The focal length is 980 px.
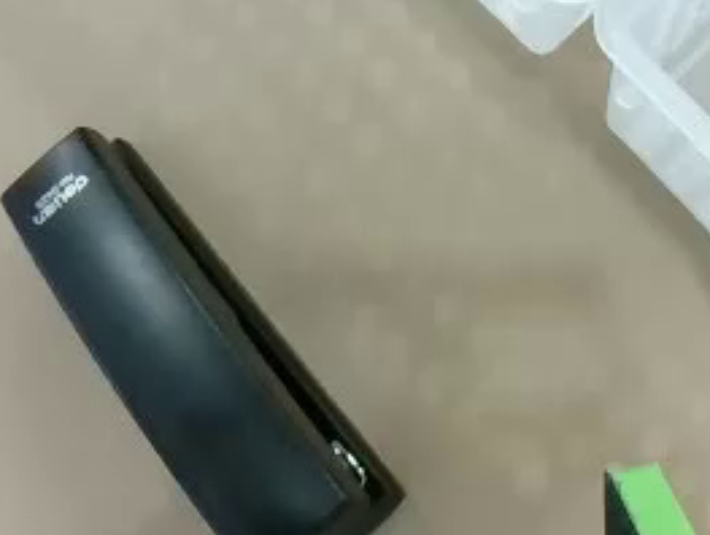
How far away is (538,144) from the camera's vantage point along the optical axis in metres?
0.258

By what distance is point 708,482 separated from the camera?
24.7 cm

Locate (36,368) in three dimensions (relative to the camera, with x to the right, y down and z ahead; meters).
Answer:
(-0.084, 0.027, 0.250)

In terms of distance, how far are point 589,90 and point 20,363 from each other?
6.69 inches

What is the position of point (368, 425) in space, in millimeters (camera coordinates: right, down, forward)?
(4, 41, 250)

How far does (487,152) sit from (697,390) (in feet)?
0.279

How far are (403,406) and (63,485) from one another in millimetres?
92

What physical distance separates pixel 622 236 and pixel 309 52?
9.8 centimetres

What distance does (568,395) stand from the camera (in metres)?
0.251

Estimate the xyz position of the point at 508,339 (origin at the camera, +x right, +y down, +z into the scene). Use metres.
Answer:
(0.040, 0.019, 0.253)

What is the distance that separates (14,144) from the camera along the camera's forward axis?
0.845 feet

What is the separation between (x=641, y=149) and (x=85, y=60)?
0.499 feet

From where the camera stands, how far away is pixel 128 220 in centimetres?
21.8

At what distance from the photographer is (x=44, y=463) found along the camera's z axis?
246 millimetres

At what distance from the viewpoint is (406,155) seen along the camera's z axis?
26.0 cm

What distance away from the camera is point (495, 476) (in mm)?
248

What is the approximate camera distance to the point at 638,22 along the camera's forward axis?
0.207 metres

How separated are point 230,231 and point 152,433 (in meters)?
0.066
